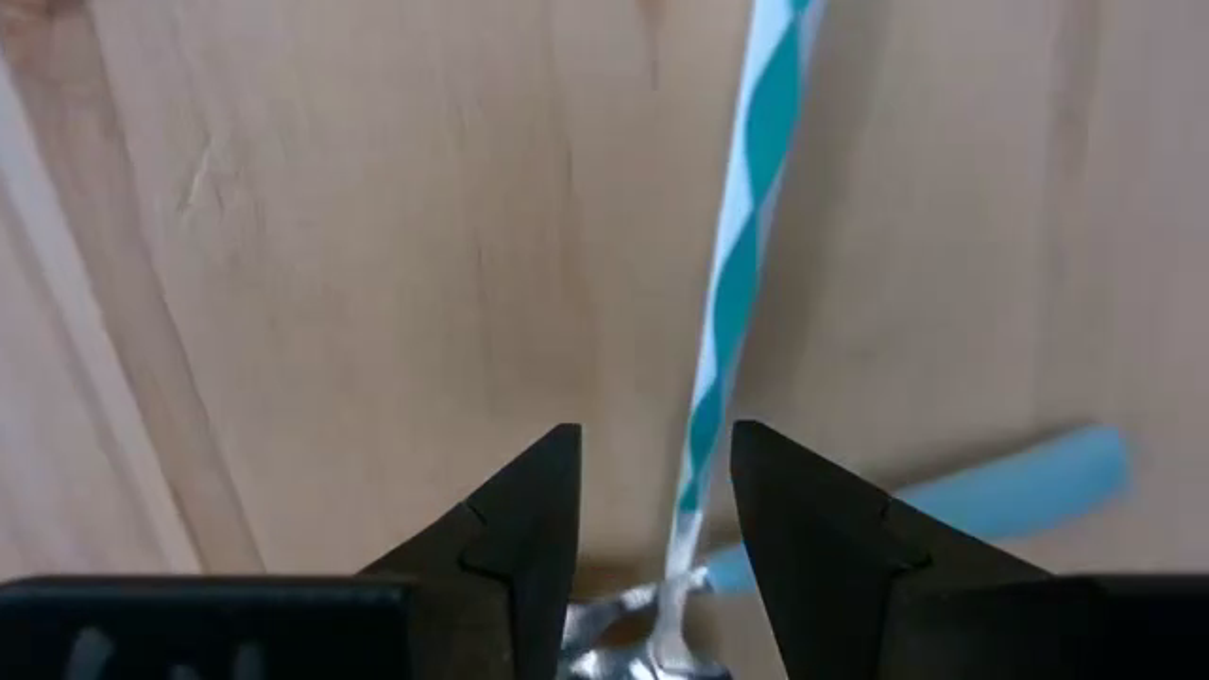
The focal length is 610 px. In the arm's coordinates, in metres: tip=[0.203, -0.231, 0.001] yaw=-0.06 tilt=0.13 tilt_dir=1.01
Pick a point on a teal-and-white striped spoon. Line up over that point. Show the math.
Teal-and-white striped spoon: pixel (728, 323)
Where the gripper would land: (657, 431)
Gap right in the picture: about 0.013 m
Gap up in the picture: about 0.023 m
Picture right, in the arm's axes = (cos(yaw), sin(yaw)) = (cos(-0.06), sin(-0.06)) = (0.998, -0.060)
Picture up, in the arm's axes = (-sin(yaw), cos(yaw)) = (0.060, 0.998)
Move = gap right * picture right + gap up * picture up = 0.013 * (0.998, -0.060) + 0.023 * (0.060, 0.998) = (0.014, 0.022) m
Goal = tip + move = (0.203, -0.231) + (0.014, 0.022) = (0.217, -0.209) m
Length of the move = sqrt(0.014^2 + 0.022^2) = 0.026 m
Already lined up (within 0.02 m)? 0.026 >= 0.02, so no
